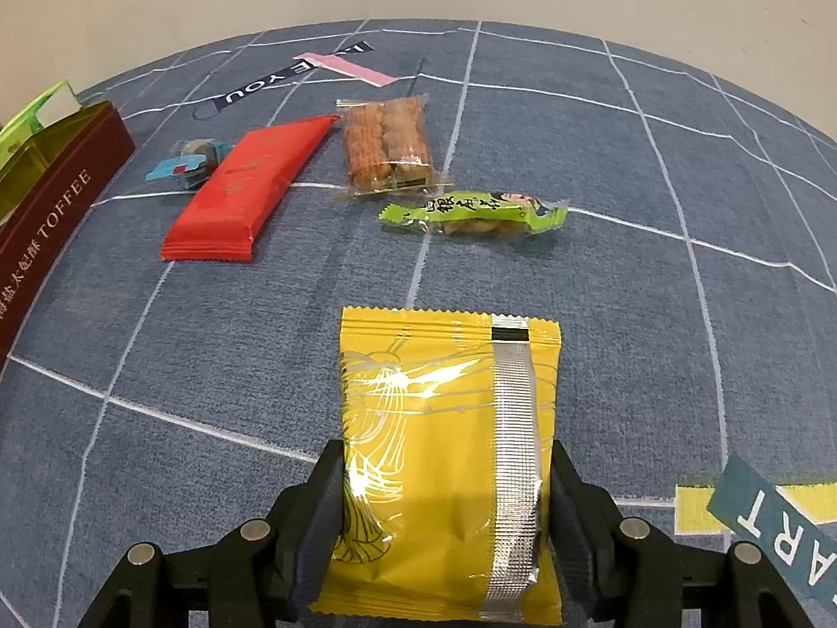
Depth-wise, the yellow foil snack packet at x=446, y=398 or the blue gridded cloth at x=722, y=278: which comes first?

The yellow foil snack packet

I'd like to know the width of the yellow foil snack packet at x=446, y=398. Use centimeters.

5.5 cm

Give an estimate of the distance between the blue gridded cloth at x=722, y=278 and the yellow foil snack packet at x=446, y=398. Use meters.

0.148 m

